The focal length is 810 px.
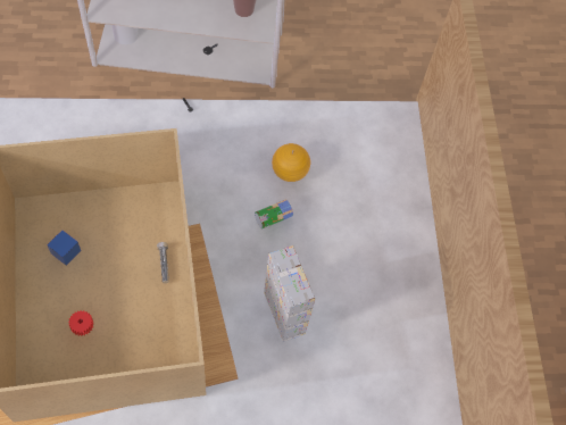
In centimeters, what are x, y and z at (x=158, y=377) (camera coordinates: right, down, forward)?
(-17.9, 23.8, 116.3)

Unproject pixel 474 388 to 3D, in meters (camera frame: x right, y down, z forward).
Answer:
(0.292, 0.268, 1.237)

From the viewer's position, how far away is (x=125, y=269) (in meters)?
1.378

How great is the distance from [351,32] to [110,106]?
3.812 feet

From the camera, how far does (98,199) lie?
4.709 ft

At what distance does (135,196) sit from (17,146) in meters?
0.239

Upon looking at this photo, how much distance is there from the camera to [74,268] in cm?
137.2

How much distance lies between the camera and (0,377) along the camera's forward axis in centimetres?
117.9

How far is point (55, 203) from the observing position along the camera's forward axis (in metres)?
1.425

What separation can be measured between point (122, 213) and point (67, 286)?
6.39 inches

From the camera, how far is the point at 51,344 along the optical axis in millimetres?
1310

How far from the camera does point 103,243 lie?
1397 millimetres

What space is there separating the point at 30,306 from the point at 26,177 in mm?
218

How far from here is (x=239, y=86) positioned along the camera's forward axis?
7.787ft

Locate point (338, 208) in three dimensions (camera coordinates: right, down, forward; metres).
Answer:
(0.100, -0.007, 1.465)

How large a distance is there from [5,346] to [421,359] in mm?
664

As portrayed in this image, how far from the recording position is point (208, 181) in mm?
1472
